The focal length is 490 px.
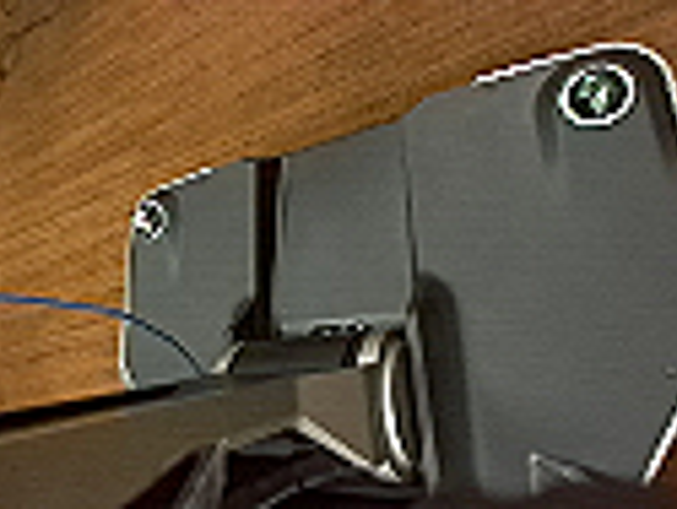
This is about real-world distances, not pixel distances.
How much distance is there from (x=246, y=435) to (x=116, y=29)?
3.578 ft

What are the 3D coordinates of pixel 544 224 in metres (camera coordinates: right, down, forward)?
(0.179, -0.026, 0.435)

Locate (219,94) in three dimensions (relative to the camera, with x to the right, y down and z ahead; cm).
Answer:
(-21.1, -28.4, 85.7)

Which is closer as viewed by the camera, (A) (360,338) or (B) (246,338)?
(A) (360,338)

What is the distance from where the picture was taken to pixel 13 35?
43.98 inches

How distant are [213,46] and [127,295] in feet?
1.611

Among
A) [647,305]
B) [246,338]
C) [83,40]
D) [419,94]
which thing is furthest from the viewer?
[83,40]

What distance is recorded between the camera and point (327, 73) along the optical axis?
745 mm

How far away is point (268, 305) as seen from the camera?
0.575m

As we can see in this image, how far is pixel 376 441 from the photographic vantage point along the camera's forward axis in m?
0.372

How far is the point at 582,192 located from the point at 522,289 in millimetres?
97

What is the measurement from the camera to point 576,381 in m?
0.401

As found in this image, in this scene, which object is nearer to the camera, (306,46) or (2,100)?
(306,46)

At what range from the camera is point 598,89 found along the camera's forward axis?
42.5 cm

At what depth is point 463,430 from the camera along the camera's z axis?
42.1cm

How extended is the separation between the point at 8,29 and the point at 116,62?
1.068 ft

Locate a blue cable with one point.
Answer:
[8, 300]

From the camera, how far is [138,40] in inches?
41.02
